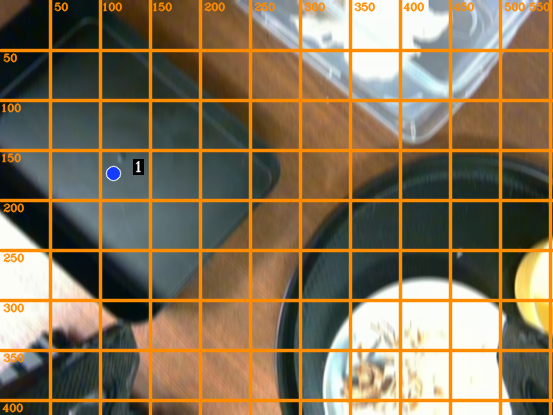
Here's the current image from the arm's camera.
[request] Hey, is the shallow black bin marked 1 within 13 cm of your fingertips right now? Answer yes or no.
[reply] No.
